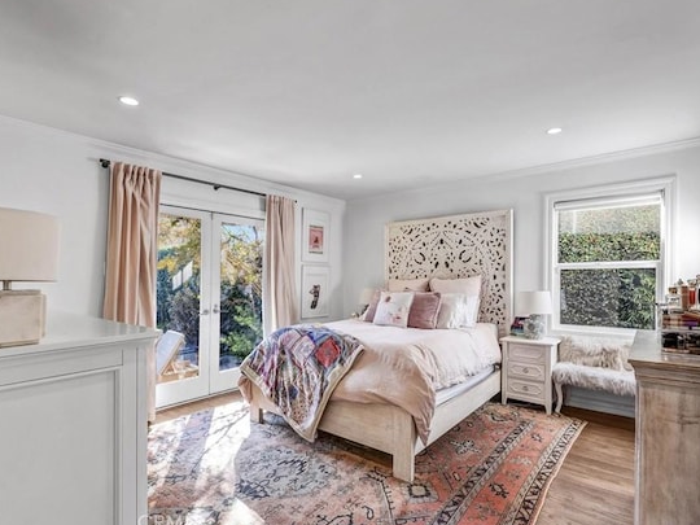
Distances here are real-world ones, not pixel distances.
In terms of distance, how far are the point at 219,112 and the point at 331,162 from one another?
4.41 ft

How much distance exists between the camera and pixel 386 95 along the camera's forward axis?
7.77 feet

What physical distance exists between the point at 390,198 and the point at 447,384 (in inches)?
117

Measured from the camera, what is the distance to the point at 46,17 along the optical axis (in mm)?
1720

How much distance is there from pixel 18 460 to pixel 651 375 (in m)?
2.01

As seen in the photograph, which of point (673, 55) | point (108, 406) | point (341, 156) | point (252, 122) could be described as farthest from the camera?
point (341, 156)

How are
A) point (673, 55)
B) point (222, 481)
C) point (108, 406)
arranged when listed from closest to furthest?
1. point (108, 406)
2. point (673, 55)
3. point (222, 481)

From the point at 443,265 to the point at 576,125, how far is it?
2127 millimetres

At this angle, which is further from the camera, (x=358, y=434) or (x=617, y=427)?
(x=617, y=427)

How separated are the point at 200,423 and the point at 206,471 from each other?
2.91ft

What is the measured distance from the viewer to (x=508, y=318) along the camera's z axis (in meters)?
4.03

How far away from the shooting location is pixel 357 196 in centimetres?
538

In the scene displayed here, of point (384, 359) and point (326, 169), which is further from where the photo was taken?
point (326, 169)

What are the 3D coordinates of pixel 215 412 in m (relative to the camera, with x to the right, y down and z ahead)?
(-1.22, 1.38, 3.60)

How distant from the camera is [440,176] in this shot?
4.30 m

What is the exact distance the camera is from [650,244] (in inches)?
134

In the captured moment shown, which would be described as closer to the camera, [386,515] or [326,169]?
[386,515]

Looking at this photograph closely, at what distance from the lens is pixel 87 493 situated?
3.88ft

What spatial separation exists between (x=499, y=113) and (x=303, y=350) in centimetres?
221

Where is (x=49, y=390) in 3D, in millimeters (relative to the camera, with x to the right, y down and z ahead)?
(-840, 360, 1118)

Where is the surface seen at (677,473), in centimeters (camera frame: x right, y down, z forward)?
(115, 74, 132)

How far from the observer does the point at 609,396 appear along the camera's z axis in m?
3.43

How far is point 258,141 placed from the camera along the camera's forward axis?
3.23 meters
